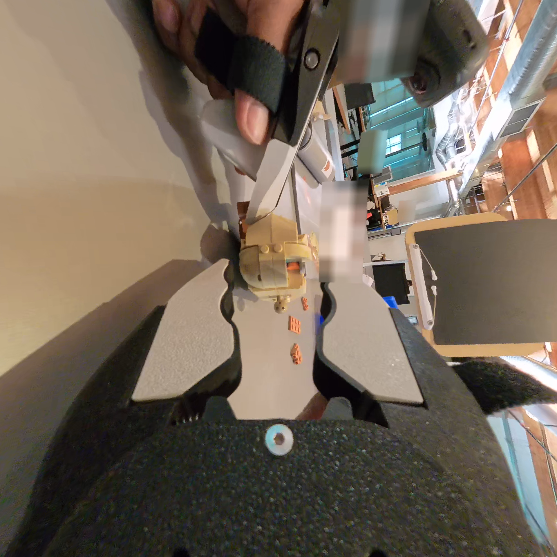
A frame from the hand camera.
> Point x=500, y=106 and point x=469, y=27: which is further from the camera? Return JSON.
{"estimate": "point x=500, y=106"}
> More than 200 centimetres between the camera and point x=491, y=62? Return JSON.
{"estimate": true}
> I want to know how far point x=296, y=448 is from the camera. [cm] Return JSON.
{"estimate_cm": 4.9}
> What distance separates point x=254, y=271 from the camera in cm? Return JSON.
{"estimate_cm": 15.4}
